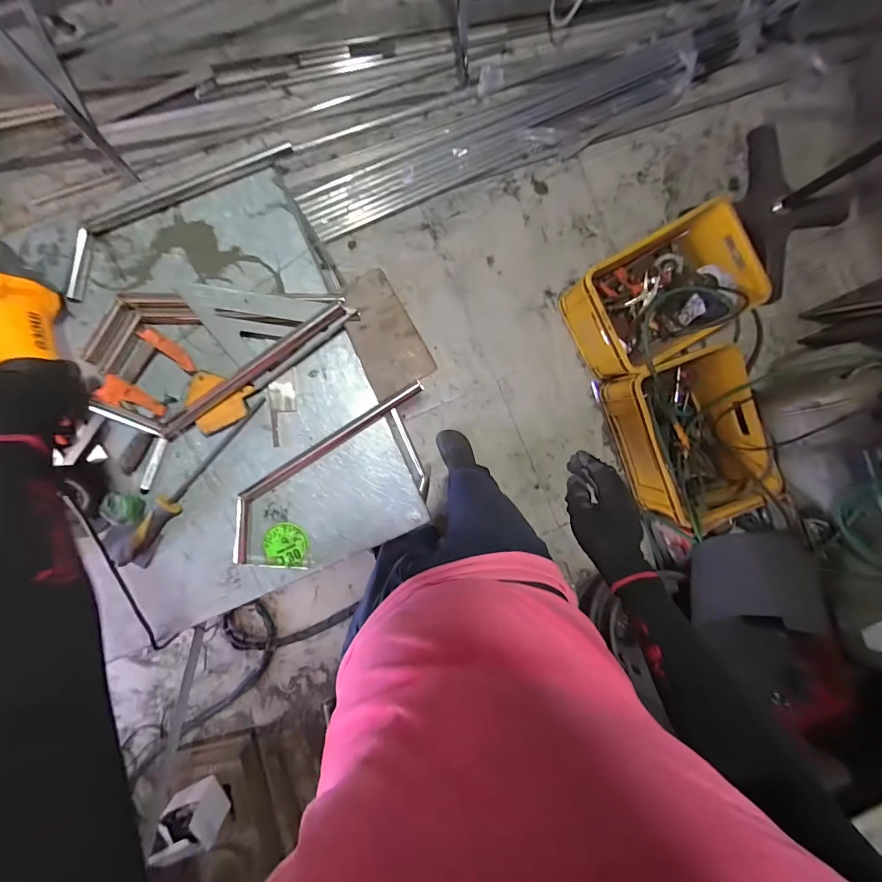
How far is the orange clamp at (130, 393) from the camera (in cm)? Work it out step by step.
Edges: (100, 385), (164, 415)
Real size ≈ 9.6 cm
Size in the image = √((164 − 100)² + (415 − 385)²) = 71 px
Focal length ≈ 390 px
Distance from the camera = focal length × real size ÷ size in the image = 390 × 9.6 ÷ 71 = 52.7 cm
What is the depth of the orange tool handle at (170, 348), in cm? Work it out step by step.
Edges: (141, 328), (197, 371)
Real size ≈ 9.8 cm
Size in the image = √((197 − 141)² + (371 − 328)²) = 71 px
Distance from the camera = focal length × real size ÷ size in the image = 390 × 9.8 ÷ 71 = 53.8 cm
